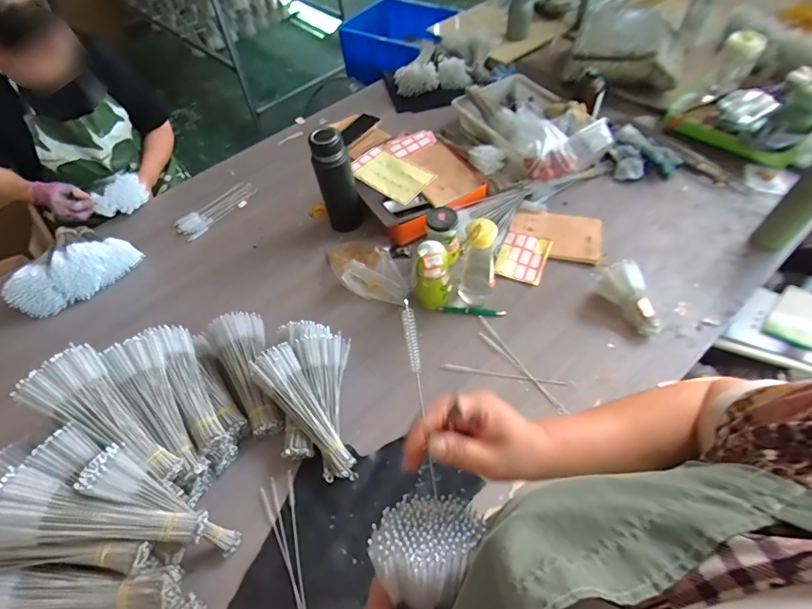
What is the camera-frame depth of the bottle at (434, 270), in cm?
81.5
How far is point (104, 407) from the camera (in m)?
0.580
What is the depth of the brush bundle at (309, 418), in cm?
70.9
